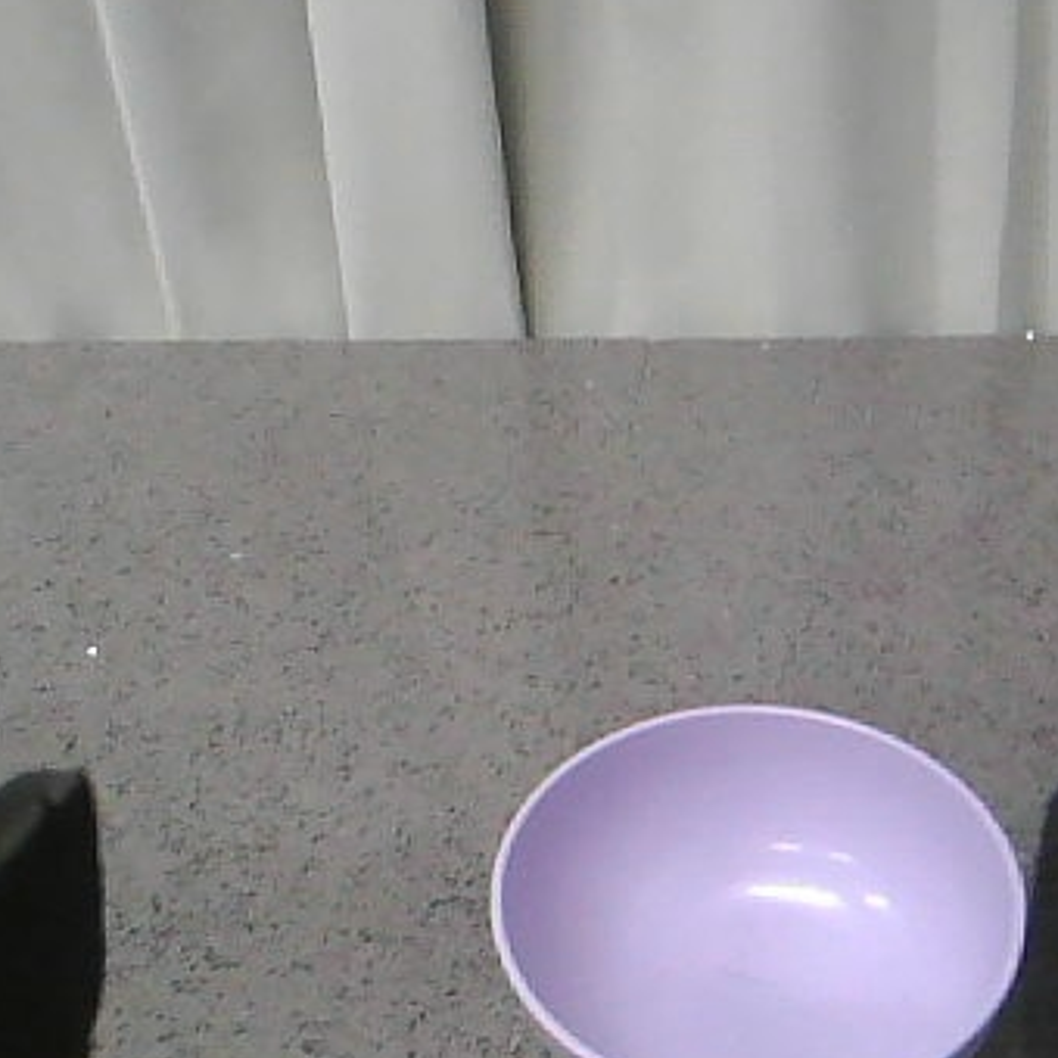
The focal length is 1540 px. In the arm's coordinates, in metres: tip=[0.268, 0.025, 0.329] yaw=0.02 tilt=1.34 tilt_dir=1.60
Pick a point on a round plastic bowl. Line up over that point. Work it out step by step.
Round plastic bowl: pixel (763, 928)
Spot straight below the gripper: below the image
Offset right in the image ~ 0.044 m
Offset up in the image ~ 0.208 m
Image right, in the arm's axes = (cos(yaw), sin(yaw)) = (cos(0.02), sin(0.02)) = (1.000, 0.020)
Image up, in the arm's axes = (-sin(yaw), cos(yaw)) = (-0.020, 1.000)
Move = offset right * image right + offset up * image up = 0.044 * (1.000, 0.020) + 0.208 * (-0.020, 1.000) = (0.040, 0.209) m
Target = tip + move = (0.268, 0.025) + (0.040, 0.209) = (0.308, 0.234) m
Length of the move = sqrt(0.040**2 + 0.209**2) = 0.213 m
Lined up to begin with (within 0.02 m)? 0.213 >= 0.02, so no
